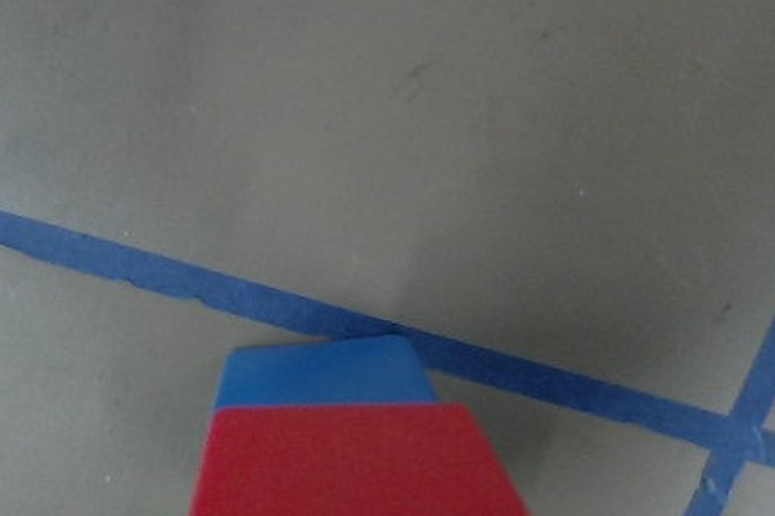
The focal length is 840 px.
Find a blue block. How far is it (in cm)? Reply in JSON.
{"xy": [378, 371], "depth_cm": 19.4}
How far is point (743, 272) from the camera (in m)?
0.213
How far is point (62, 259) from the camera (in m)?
0.215
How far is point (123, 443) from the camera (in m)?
0.228
